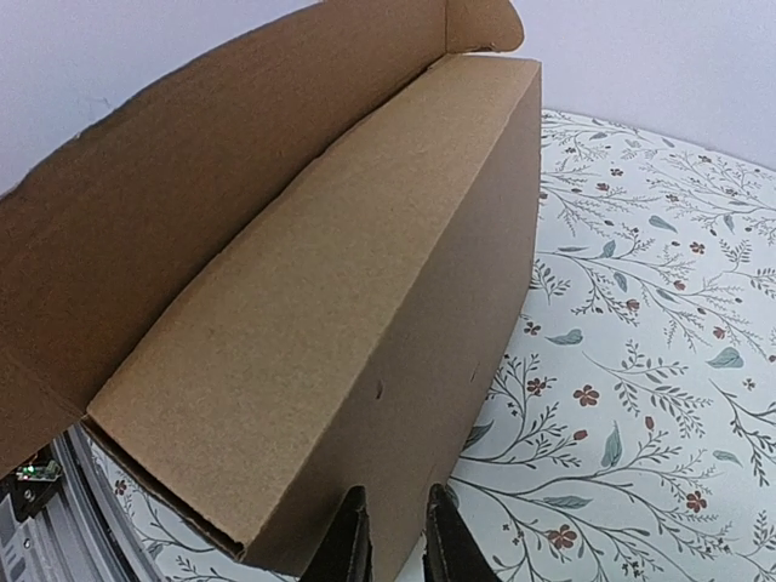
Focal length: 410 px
> How do I reposition the tool tip sideways and up or down so it's aimed at the box at column 297, row 360?
left: 2.1 cm, up: 3.8 cm
> What's the forward offset of the box at column 297, row 360 from the fingertips along the tool axis?
0.8 cm
